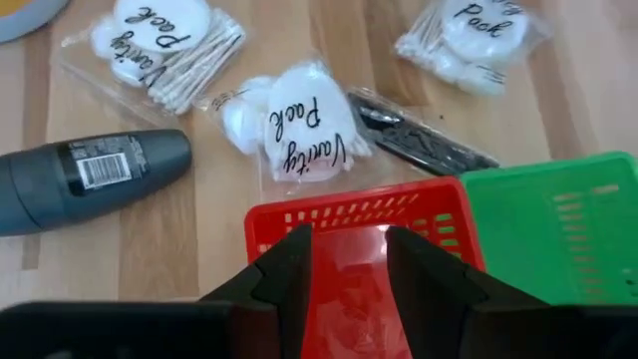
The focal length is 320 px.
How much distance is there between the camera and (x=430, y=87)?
9.72 inches

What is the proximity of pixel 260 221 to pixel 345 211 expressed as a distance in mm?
49

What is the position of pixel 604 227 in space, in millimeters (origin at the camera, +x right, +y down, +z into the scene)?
(180, 30, 202)

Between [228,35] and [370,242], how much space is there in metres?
0.171

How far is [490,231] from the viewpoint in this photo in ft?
0.743

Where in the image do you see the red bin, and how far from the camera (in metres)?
(360,248), 0.213 metres

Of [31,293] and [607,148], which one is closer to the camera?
[31,293]

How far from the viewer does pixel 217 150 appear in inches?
8.51

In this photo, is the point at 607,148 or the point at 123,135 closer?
the point at 123,135

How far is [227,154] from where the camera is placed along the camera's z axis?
21.6 cm

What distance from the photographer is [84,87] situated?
21.3 cm

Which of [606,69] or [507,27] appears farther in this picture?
[606,69]

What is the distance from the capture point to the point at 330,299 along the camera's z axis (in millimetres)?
204

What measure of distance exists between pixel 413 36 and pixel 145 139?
195 mm

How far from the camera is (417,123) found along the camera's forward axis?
23.7 cm

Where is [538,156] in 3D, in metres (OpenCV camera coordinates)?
(0.167, -0.019, 0.245)

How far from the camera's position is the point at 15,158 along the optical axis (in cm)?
16.4

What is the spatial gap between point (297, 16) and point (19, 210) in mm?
212
